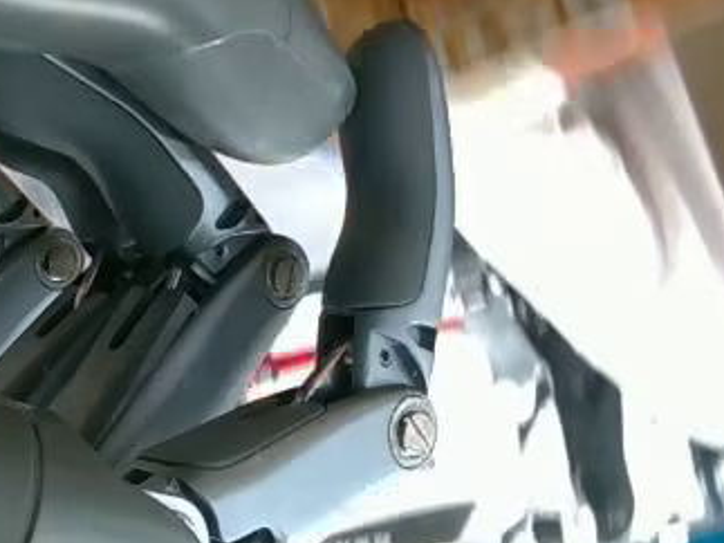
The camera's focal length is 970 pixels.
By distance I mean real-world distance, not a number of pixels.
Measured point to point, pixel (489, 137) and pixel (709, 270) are 160 mm apart.
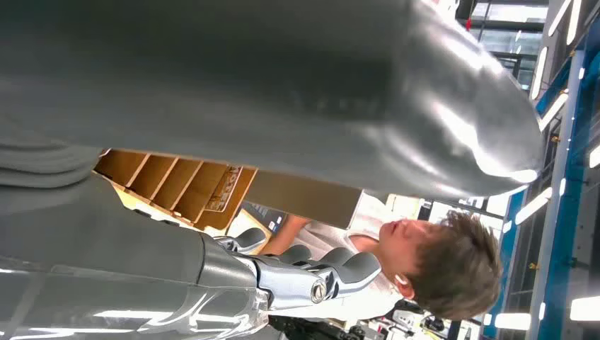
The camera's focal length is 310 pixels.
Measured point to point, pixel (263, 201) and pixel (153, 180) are 228 mm apart.
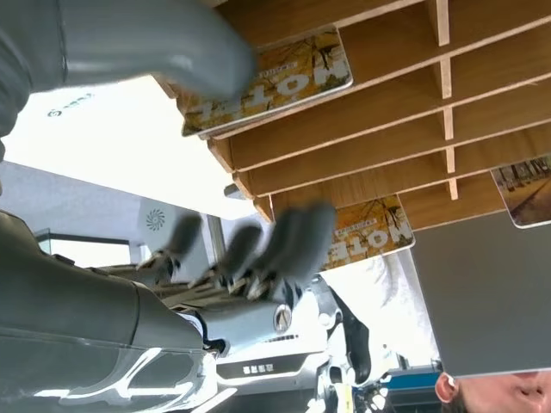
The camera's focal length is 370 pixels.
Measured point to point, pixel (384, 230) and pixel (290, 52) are 107 mm apart.
